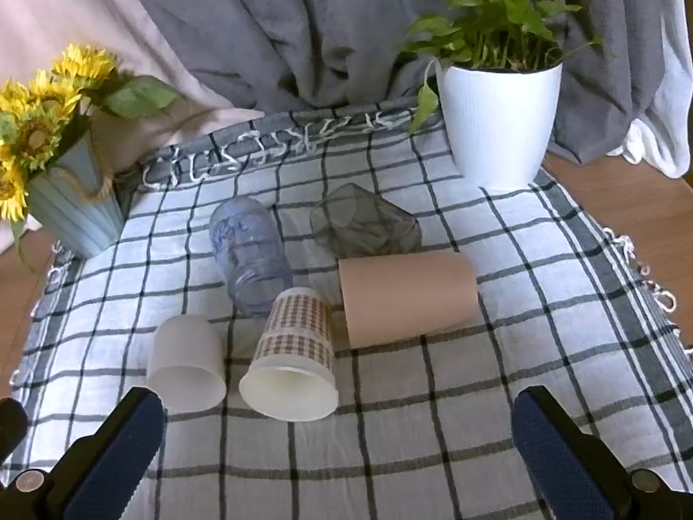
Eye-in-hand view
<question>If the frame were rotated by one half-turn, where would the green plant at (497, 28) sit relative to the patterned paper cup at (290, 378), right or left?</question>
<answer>left</answer>
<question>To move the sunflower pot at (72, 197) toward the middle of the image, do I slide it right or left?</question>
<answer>right</answer>
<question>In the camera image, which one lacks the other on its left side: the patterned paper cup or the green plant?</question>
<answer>the patterned paper cup</answer>
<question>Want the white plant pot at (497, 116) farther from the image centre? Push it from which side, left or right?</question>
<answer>left</answer>
